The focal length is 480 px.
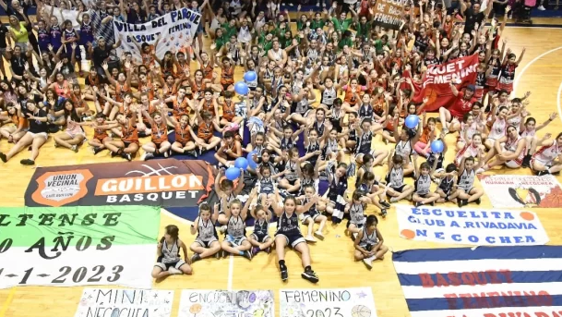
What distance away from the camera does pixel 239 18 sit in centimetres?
1427

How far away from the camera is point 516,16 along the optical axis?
687 inches

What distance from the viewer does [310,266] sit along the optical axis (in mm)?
7403

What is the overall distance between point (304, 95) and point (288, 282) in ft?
15.6

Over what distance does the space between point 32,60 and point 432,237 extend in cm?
1066

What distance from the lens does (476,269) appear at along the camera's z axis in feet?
24.5

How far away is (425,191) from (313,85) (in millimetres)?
4694

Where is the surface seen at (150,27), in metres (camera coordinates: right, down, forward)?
(-3.24, -3.26, 11.87)

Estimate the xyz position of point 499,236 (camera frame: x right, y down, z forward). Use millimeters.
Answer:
(3636, 1288, 8158)

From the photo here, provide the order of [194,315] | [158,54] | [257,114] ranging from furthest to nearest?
[158,54]
[257,114]
[194,315]

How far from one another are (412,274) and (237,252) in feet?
8.83

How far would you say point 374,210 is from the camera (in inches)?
344

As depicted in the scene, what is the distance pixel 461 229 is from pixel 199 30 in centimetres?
875

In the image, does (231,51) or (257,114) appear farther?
(231,51)

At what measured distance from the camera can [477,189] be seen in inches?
350

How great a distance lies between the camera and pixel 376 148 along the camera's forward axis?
10403mm

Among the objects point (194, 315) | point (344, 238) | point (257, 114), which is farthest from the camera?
point (257, 114)

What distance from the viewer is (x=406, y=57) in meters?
12.0

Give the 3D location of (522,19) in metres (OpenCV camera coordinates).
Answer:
(8.57, -4.91, 17.28)

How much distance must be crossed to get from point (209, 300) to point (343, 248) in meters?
2.35

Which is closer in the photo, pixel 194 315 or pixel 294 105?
pixel 194 315

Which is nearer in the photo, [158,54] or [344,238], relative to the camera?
[344,238]

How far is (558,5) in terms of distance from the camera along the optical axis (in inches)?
714
